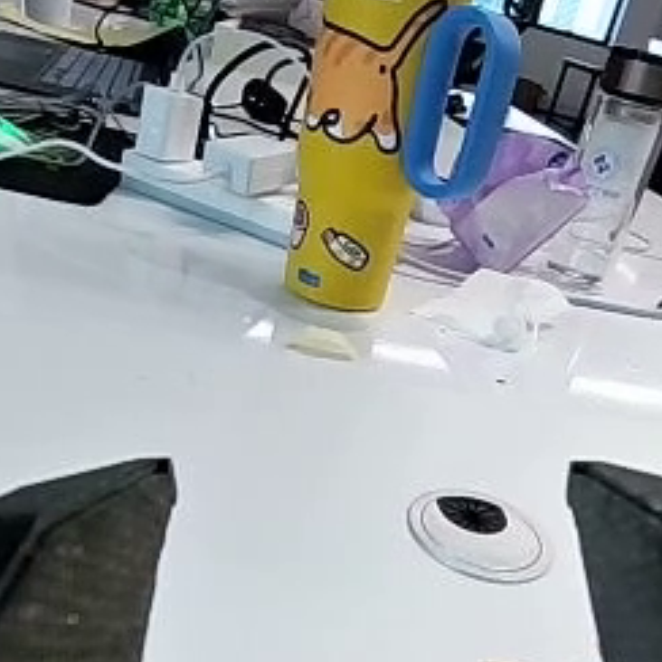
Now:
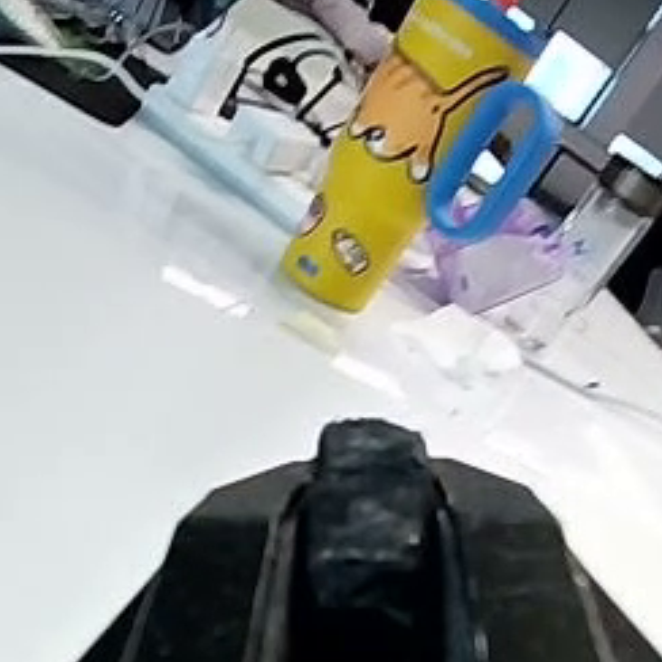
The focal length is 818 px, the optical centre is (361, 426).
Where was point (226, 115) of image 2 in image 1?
[200, 154]
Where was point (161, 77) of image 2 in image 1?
[132, 140]
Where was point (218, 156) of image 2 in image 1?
[200, 197]
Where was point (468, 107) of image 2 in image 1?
[415, 54]
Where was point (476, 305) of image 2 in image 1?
[507, 260]
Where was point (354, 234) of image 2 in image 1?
[343, 229]
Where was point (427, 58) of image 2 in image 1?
[357, 19]
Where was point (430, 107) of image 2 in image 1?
[376, 69]
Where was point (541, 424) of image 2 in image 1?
[608, 363]
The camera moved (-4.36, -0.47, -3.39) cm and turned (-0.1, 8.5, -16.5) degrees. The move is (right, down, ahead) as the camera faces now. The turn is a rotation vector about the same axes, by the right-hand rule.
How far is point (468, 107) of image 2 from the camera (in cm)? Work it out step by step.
Same point in image 1: (415, 54)
Lens distortion: small
Without the rotation = (415, 54) rotated by (0.1, -8.5, 16.5) degrees = (398, 69)
Disparity in x = 398 - 468 = -70 px
Pixels from centre = 398 - 361 = 37 px
Depth = (focal length * move right - pixels from centre * move ahead) / disparity = (818 * (-4.36) - 37 * (-3.39)) / (-70) = (-3566.48 - (-125.43)) / (-70) = -3441.05 / (-70) = 49.2 cm
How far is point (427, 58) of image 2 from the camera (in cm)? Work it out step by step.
Same point in image 1: (357, 19)
Lens distortion: small
Without the rotation = (357, 19) rotated by (0.1, -8.5, 16.5) degrees = (353, 15)
Disparity in x = 353 - 427 = -74 px
Pixels from centre = 353 - 361 = -8 px
Depth = (focal length * move right - pixels from centre * move ahead) / disparity = (818 * (-4.36) - (-8) * (-3.39)) / (-74) = (-3566.48 - 27.12) / (-74) = -3593.6 / (-74) = 48.6 cm
